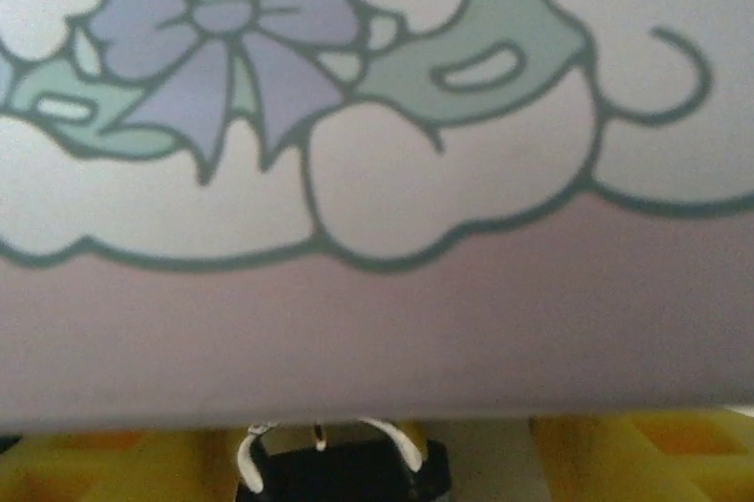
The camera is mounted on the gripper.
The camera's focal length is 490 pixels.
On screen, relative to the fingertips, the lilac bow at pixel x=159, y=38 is higher.
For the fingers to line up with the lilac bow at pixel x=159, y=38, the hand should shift 2.0 centimetres left.
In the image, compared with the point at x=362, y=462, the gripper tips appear higher.
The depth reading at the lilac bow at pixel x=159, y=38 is 4.2 centimetres.
